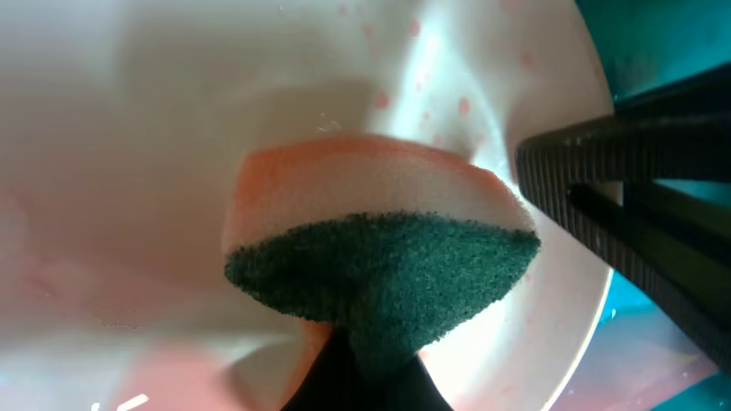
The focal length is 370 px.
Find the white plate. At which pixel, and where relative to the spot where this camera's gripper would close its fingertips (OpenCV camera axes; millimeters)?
(138, 136), offset (-43, -47, -25)

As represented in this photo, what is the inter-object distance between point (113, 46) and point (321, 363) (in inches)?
2.64

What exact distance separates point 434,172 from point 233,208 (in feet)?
0.134

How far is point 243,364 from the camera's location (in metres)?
0.096

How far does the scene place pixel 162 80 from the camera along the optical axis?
0.067 meters

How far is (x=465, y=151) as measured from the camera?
0.085m

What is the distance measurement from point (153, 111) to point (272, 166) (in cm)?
2.4

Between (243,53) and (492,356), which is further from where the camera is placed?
(492,356)

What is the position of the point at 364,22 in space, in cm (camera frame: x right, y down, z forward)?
(0.0, -3.5, 7.0)

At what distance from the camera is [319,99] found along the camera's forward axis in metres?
0.074

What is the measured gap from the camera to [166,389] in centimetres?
9.5

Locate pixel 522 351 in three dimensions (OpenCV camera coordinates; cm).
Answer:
(4.4, 4.1, 10.5)

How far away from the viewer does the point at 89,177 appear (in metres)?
0.071

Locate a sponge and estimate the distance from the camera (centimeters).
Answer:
(377,263), 6.3 centimeters

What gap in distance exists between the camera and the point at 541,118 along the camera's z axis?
3.25 inches

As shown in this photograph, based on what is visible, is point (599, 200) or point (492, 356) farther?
point (492, 356)

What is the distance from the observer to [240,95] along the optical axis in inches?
2.82

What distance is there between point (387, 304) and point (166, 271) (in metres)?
0.051
